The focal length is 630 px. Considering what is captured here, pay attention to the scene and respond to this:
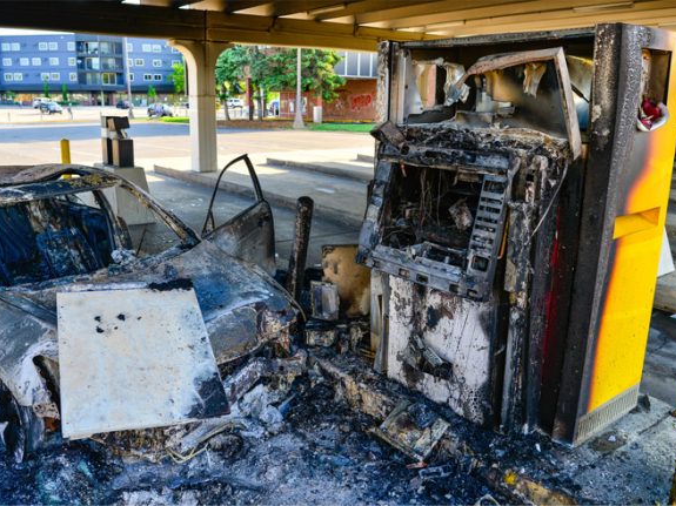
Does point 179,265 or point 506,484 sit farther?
point 179,265

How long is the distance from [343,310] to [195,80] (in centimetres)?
1081

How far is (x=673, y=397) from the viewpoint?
4.40 m

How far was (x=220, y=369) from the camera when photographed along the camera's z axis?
3.57 m

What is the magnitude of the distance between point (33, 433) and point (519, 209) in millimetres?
2713

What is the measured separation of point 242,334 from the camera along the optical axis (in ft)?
12.0

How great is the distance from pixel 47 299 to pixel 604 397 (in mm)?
3216

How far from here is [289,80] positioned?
112 ft

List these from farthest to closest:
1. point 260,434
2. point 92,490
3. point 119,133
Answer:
point 119,133 > point 260,434 > point 92,490

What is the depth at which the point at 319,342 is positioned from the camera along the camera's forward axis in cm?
451

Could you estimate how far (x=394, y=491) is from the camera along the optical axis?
10.9 ft

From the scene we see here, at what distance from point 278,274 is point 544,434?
3.34m

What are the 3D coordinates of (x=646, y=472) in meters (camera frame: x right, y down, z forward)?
(1.53, 1.10, 3.18)

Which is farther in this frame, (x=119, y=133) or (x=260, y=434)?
(x=119, y=133)

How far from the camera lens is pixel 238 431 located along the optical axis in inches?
147

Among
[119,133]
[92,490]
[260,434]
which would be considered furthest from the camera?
[119,133]

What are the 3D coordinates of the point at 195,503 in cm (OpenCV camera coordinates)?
(-72, 126, 314)

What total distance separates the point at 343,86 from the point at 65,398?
1416 inches

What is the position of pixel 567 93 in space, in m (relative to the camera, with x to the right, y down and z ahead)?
(1.08, -0.75, 2.99)

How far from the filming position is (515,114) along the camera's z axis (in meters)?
3.52

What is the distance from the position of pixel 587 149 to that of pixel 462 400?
1514mm

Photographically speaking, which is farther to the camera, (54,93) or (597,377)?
(54,93)

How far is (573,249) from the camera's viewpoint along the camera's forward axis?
3.18 meters
